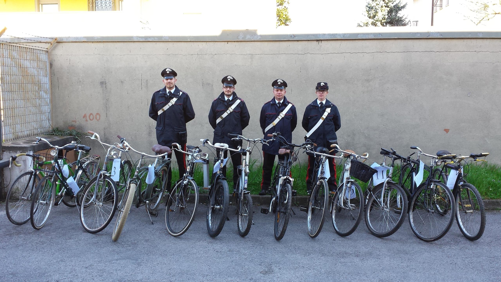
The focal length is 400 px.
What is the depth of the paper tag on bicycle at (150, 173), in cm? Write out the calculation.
Opposite edges: (153, 164), (149, 184)
Physical span ≈ 24.4 cm
Span in pixels = √((153 - 149)² + (184 - 164)²) = 20 px
Distance = focal length × physical span / span in pixels = 400 × 24.4 / 20 = 488.0 cm
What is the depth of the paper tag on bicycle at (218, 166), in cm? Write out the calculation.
Opposite edges: (213, 170), (228, 157)
Physical span ≈ 24.3 cm
Span in pixels = √((228 - 213)² + (170 - 157)²) = 20 px
Distance = focal length × physical span / span in pixels = 400 × 24.3 / 20 = 486.0 cm
